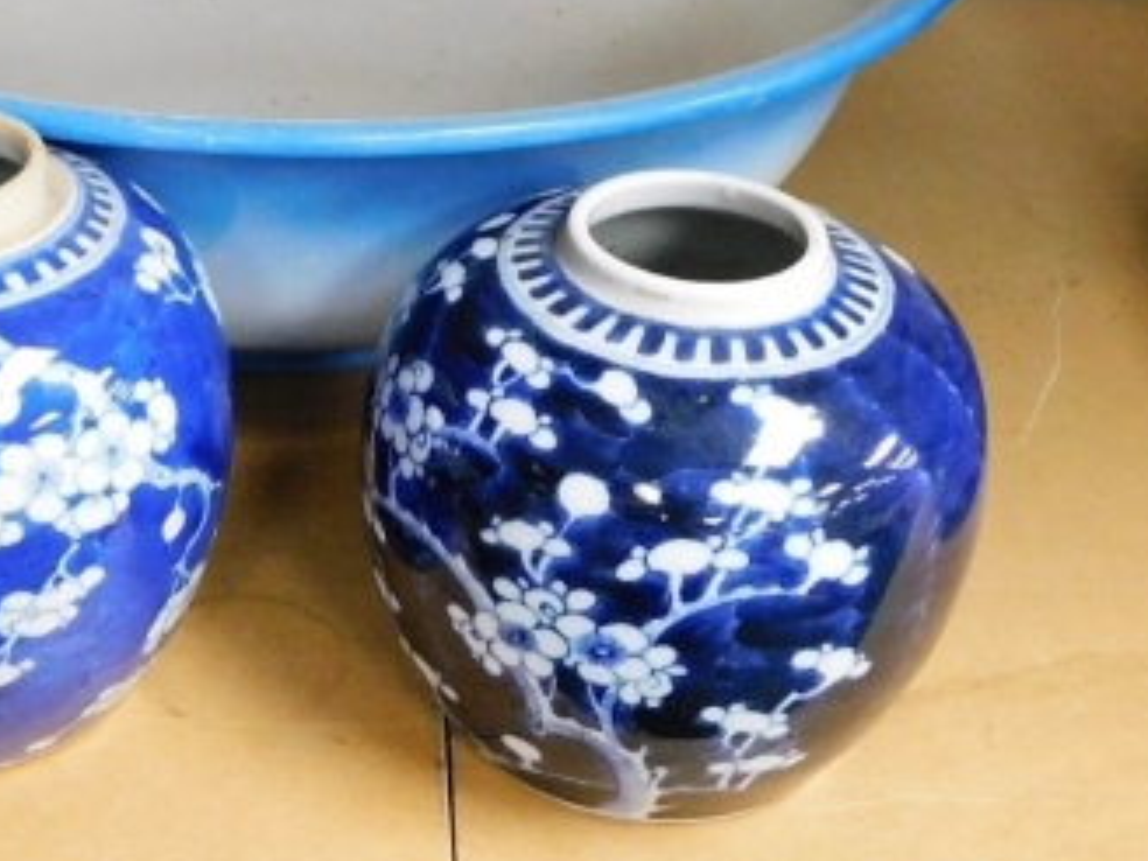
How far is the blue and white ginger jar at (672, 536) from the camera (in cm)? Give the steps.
Edges: (672, 170), (672, 818)
True size ≈ 13.8 cm
Size in the image = 818 − 170 = 648 px
Focal length ≈ 2030 px
Distance from the camera = focal length × true size ÷ size in the image = 2030 × 13.8 ÷ 648 = 43.2 cm
